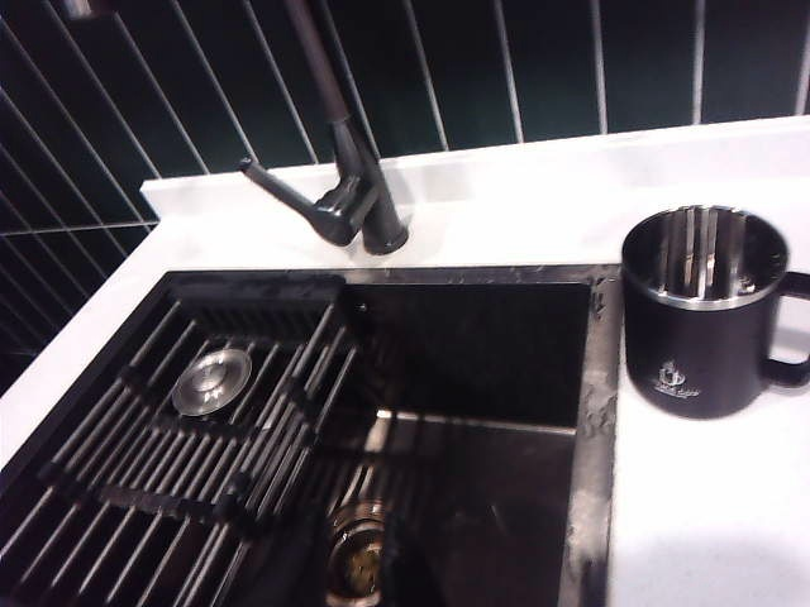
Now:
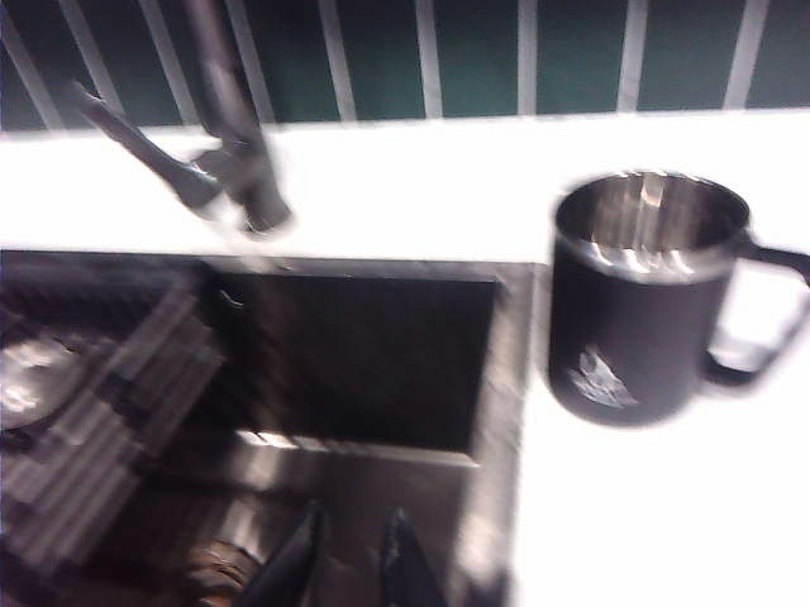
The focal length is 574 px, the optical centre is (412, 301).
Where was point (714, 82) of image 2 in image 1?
[784, 92]
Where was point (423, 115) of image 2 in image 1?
[512, 140]
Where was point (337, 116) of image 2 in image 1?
[439, 147]
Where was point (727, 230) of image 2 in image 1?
[773, 259]
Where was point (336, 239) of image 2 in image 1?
[444, 252]
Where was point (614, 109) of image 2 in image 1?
[688, 120]
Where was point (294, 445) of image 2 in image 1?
[415, 417]
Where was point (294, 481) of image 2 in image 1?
[419, 447]
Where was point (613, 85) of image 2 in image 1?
[686, 100]
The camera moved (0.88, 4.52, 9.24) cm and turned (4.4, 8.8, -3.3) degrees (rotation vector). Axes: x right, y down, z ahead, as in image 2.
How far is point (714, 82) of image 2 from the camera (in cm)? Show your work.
In image 1: (784, 92)
Lens distortion: small
Without the rotation = (784, 92) rotated by (-4.4, -8.8, 3.3) degrees = (672, 172)
Disparity in y = 172 − 82 = 90 px
Pixels from centre = 172 − 301 = -129 px
Depth = (focal length × move down − pixels from centre × move ahead) ÷ disparity = (574 × 4.52 − (-129) × 9.24) ÷ 90 = (2594.48 − (-1191.96)) ÷ 90 = 3786.44 ÷ 90 = 42.1 cm
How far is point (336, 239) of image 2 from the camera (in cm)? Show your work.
In image 1: (444, 252)
Lens distortion: small
Without the rotation = (444, 252) rotated by (-4.4, -8.8, 3.3) degrees = (357, 296)
Disparity in y = 296 − 239 = 57 px
Pixels from centre = 296 − 301 = -5 px
Depth = (focal length × move down − pixels from centre × move ahead) ÷ disparity = (574 × 4.52 − (-5) × 9.24) ÷ 57 = (2594.48 − (-46.2)) ÷ 57 = 2640.68 ÷ 57 = 46.3 cm
